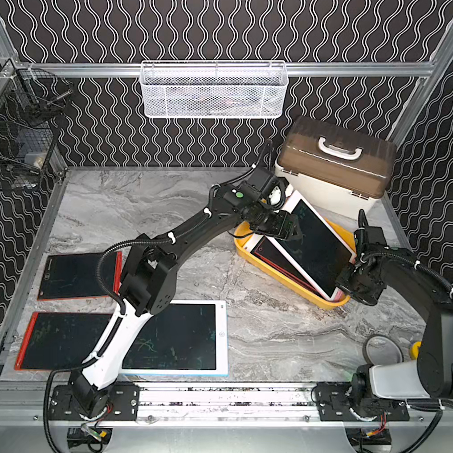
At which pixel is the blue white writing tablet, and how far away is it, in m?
(192, 338), 0.855 m
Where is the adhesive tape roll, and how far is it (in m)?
(378, 348), 0.835 m
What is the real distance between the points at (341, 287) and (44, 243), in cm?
87.0
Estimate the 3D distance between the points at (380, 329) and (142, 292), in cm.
65.8
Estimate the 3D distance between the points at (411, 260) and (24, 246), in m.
1.029
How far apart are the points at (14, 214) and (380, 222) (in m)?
1.132
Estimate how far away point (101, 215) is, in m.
1.099
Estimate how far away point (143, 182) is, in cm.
119.1
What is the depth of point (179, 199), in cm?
114.8
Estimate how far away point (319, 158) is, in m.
0.964
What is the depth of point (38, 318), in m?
0.879
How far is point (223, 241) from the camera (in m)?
1.033
